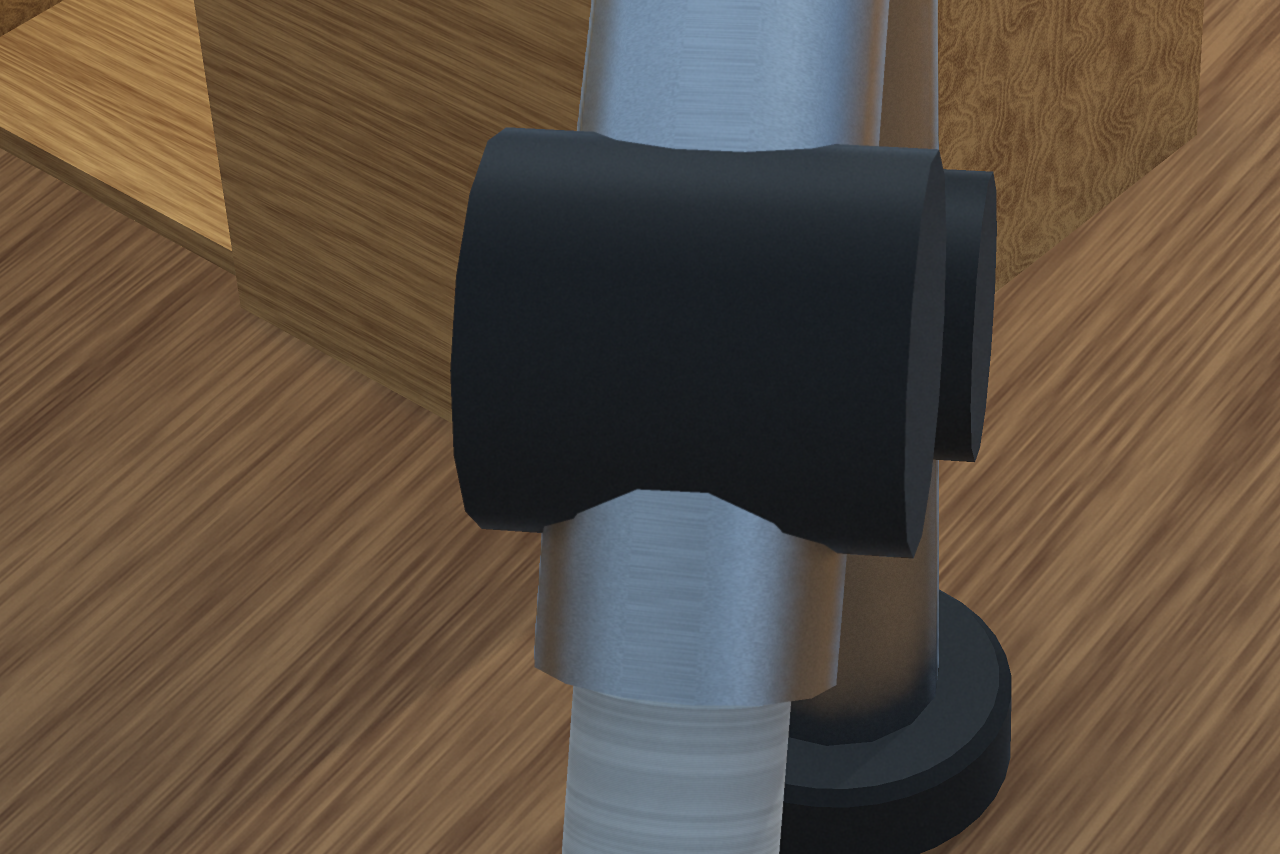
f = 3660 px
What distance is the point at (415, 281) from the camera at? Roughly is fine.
The depth is 4 ft.
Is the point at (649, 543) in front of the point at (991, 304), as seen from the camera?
Yep.
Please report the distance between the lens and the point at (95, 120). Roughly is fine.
Its depth is about 5 ft.
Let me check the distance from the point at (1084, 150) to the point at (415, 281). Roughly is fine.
Looks like 1 ft.
